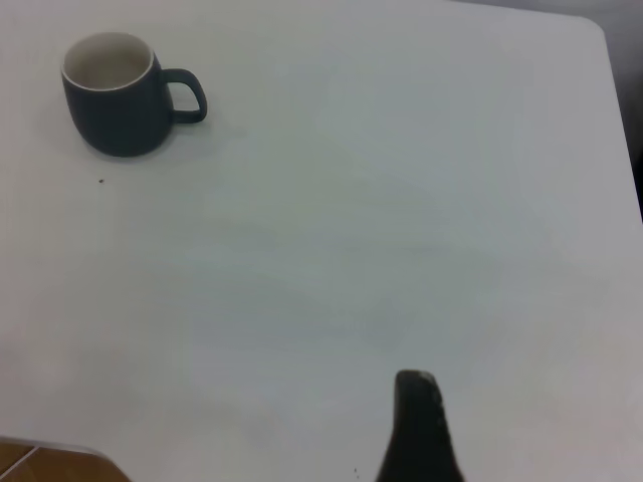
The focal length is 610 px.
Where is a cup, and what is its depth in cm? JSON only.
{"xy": [115, 79], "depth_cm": 56.3}
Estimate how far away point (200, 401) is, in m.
0.484
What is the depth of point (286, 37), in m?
0.708
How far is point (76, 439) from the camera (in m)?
0.465
